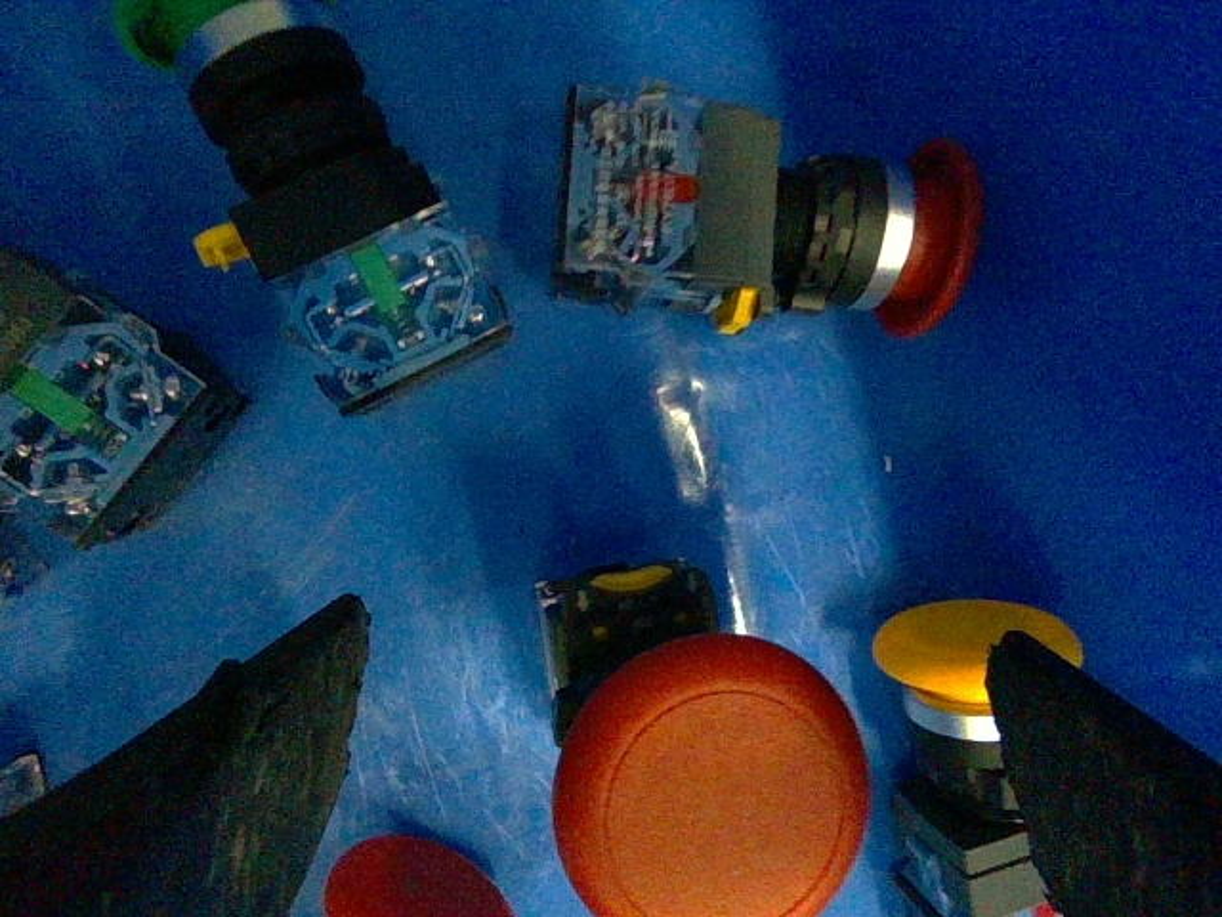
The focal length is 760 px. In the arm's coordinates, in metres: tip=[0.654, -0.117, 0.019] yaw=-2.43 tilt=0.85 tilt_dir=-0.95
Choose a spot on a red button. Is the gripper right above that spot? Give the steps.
Red button: at (709, 780)
Spot straight below the gripper: (674, 627)
Error right in the image ~ 0.002 m
Error up in the image ~ -0.018 m
Image right, in the arm's axes = (cos(yaw), sin(yaw)) = (cos(-2.43), sin(-2.43)) = (-0.757, -0.653)
Image up, in the arm's axes = (-sin(yaw), cos(yaw)) = (0.653, -0.757)
Move = error right * image right + error up * image up = 0.002 * (-0.757, -0.653) + (-0.018) * (0.653, -0.757) = (-0.013, 0.012) m
New position = tip + move = (0.654, -0.117) + (-0.013, 0.012) = (0.641, -0.105) m
Distance to move = sqrt((-0.013)**2 + 0.012**2) = 0.018 m
Lined up (within 0.02 m)? 0.018 < 0.02, so yes
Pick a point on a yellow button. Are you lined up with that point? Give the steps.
Yellow button: at (972, 660)
Spot straight below the gripper: (674, 627)
Error right in the image ~ 0.065 m
Error up in the image ~ 0.000 m
Image right, in the arm's axes = (cos(yaw), sin(yaw)) = (cos(-2.43), sin(-2.43)) = (-0.757, -0.653)
Image up, in the arm's axes = (-sin(yaw), cos(yaw)) = (0.653, -0.757)
Move = error right * image right + error up * image up = 0.065 * (-0.757, -0.653) + 0.000 * (0.653, -0.757) = (-0.049, -0.042) m
New position = tip + move = (0.654, -0.117) + (-0.049, -0.042) = (0.605, -0.159) m
Distance to move = sqrt((-0.049)**2 + (-0.042)**2) = 0.065 m
Lined up (within 0.02 m)? 0.065 >= 0.02, so no
